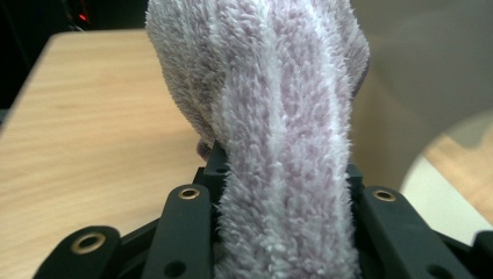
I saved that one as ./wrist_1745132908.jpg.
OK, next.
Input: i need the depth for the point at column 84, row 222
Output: 15.2 cm
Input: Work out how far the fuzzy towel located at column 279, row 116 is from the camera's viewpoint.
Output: 7.1 cm
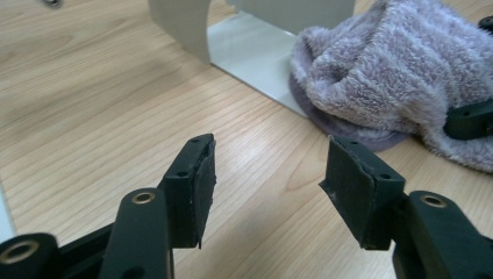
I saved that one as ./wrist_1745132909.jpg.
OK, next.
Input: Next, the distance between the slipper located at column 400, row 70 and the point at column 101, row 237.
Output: 16.4 cm
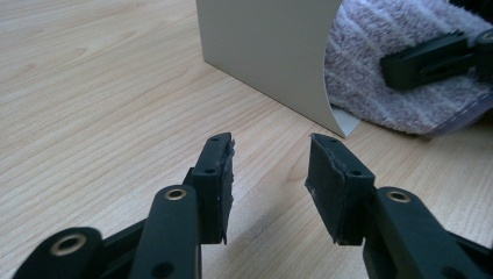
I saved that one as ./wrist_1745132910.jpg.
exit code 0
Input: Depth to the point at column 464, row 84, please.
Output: 13.7 cm
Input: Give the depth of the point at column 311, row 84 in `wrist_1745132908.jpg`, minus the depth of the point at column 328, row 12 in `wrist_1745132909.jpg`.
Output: -14.3 cm
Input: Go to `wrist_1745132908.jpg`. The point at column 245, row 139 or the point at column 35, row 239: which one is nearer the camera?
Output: The point at column 245, row 139
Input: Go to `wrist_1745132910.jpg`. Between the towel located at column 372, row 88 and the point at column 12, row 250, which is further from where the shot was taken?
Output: The towel located at column 372, row 88
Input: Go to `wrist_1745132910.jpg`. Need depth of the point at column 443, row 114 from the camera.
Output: 14.4 cm
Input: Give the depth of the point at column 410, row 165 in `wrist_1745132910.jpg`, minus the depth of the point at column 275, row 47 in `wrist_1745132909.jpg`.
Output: -7.3 cm
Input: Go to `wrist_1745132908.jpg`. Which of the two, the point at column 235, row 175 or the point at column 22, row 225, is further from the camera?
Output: The point at column 22, row 225
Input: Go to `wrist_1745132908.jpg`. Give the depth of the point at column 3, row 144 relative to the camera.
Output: 19.8 cm
